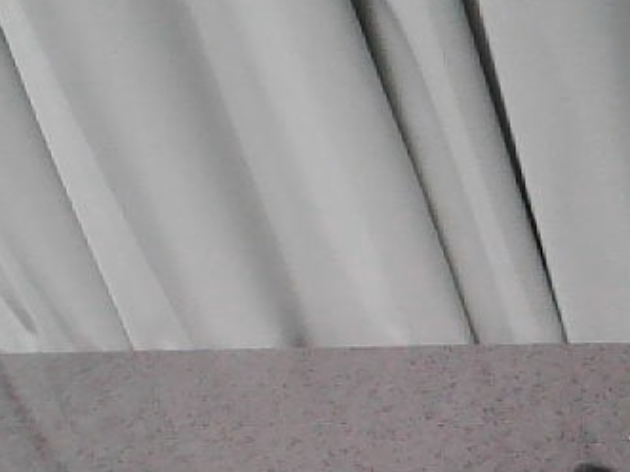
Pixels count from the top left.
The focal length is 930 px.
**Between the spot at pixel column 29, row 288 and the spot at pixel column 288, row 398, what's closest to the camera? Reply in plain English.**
The nearer one is the spot at pixel column 288, row 398.

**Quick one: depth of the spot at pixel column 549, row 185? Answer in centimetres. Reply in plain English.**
Close to 62.1 centimetres.

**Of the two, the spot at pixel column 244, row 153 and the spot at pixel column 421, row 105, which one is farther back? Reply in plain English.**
Farther: the spot at pixel column 244, row 153

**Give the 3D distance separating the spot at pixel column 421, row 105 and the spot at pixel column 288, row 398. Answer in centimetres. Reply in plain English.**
About 25.4 centimetres apart.

